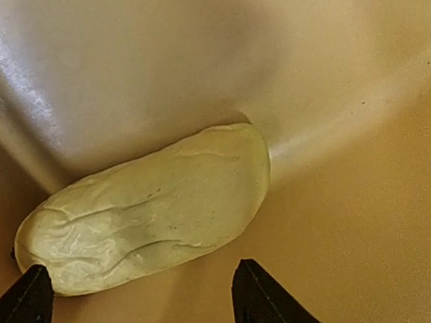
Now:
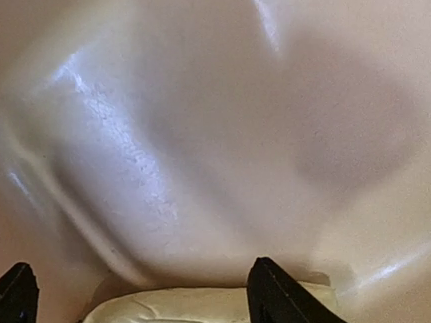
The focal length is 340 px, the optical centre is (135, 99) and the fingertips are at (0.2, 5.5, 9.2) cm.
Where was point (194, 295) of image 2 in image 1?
[101, 179]
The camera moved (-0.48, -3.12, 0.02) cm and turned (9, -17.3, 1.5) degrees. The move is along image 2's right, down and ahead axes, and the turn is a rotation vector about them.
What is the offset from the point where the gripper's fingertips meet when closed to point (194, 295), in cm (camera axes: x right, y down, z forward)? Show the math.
Same point in image 1: (101, 179)
Lens distortion: too large to triangulate
Depth ≈ 13.0 cm
Right of the camera ≈ 2.6 cm
Down from the camera ≈ 8.5 cm
From the fingertips = (right, down, depth) − fingertips = (2.6, 8.5, 13.0) − (0.2, 5.5, 9.2) = (2.4, 3.0, 3.8) cm
Between the fingers? no
